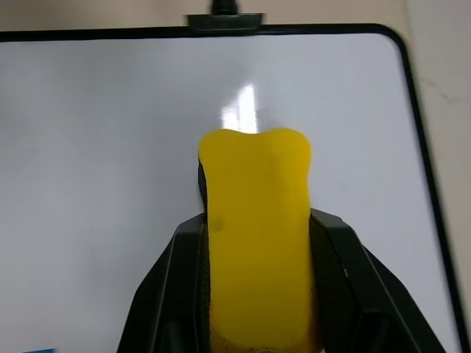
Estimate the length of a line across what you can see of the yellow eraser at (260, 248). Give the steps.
True size ≈ 6.1 cm
Edge pixels: (254, 132), (266, 351)
Apparent size = √((266 - 254)² + (351 - 132)²) = 219 px
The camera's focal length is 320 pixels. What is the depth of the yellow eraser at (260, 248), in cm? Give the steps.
Distance = focal length × true size / apparent size = 320 × 6.1 / 219 = 8.9 cm
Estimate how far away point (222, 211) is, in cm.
9.0
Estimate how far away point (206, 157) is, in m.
0.097
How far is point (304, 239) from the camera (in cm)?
8.8
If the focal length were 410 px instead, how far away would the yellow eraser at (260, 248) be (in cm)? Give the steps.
Distance = focal length × true size / apparent size = 410 × 6.1 / 219 = 11.4 cm
